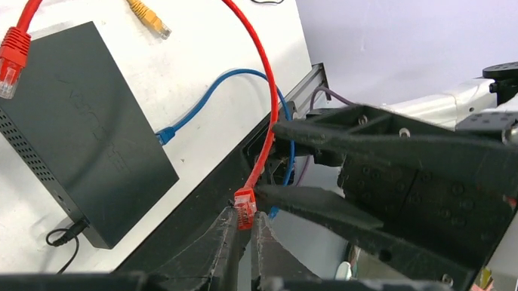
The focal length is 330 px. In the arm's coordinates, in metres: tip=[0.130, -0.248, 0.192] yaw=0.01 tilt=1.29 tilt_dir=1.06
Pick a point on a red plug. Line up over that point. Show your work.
Red plug: at (245, 205)
Spot straight below the gripper: (37, 212)
Error right in the image ~ 0.001 m
Error up in the image ~ 0.005 m
Image right, in the arm's axes = (cos(yaw), sin(yaw)) = (cos(0.01), sin(0.01)) = (1.000, 0.010)
Image up, in the arm's axes = (-sin(yaw), cos(yaw)) = (-0.010, 1.000)
Move = error right * image right + error up * image up = 0.001 * (1.000, 0.010) + 0.005 * (-0.010, 1.000) = (0.001, 0.005) m
Goal = tip + move = (0.130, -0.248) + (0.001, 0.005) = (0.131, -0.243) m
Distance to move = sqrt(0.001**2 + 0.005**2) = 0.005 m
Lined up before the move (within 0.02 m)? 0.005 < 0.02, so yes
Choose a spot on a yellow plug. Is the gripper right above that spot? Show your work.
Yellow plug: at (146, 15)
Spot straight below the gripper: (37, 212)
Error right in the image ~ 0.079 m
Error up in the image ~ 0.196 m
Image right, in the arm's axes = (cos(yaw), sin(yaw)) = (cos(0.01), sin(0.01)) = (1.000, 0.010)
Image up, in the arm's axes = (-sin(yaw), cos(yaw)) = (-0.010, 1.000)
Move = error right * image right + error up * image up = 0.079 * (1.000, 0.010) + 0.196 * (-0.010, 1.000) = (0.077, 0.197) m
Goal = tip + move = (0.130, -0.248) + (0.077, 0.197) = (0.207, -0.051) m
Distance to move = sqrt(0.077**2 + 0.197**2) = 0.212 m
Lined up (within 0.02 m)? 0.212 >= 0.02, so no
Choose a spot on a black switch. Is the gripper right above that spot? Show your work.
Black switch: at (67, 122)
Spot straight below the gripper: (37, 212)
Error right in the image ~ 0.004 m
Error up in the image ~ 0.067 m
Image right, in the arm's axes = (cos(yaw), sin(yaw)) = (cos(0.01), sin(0.01)) = (1.000, 0.010)
Image up, in the arm's axes = (-sin(yaw), cos(yaw)) = (-0.010, 1.000)
Move = error right * image right + error up * image up = 0.004 * (1.000, 0.010) + 0.067 * (-0.010, 1.000) = (0.003, 0.067) m
Goal = tip + move = (0.130, -0.248) + (0.003, 0.067) = (0.133, -0.181) m
Distance to move = sqrt(0.003**2 + 0.067**2) = 0.067 m
Lined up (within 0.02 m)? 0.067 >= 0.02, so no
